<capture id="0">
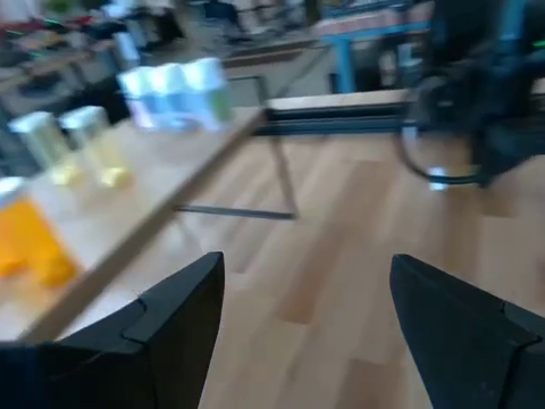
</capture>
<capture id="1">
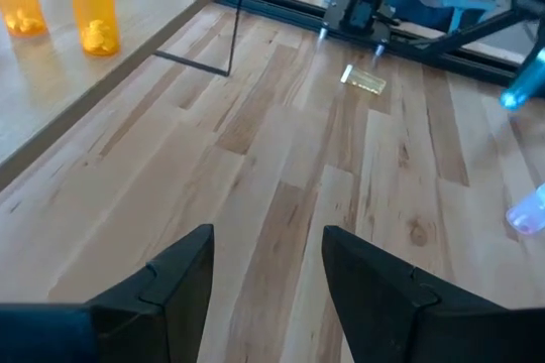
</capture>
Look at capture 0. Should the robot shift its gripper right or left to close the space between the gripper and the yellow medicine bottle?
Left
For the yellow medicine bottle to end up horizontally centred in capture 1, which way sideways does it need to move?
Right
